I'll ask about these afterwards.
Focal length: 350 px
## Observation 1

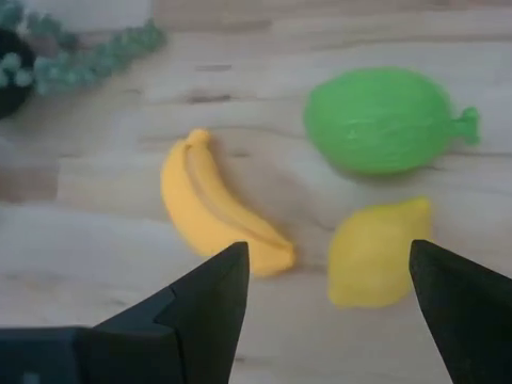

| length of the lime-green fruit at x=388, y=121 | 8cm |
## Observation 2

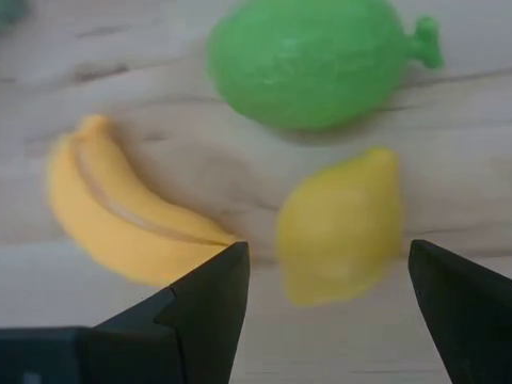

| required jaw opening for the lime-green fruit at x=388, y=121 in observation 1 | 5cm |
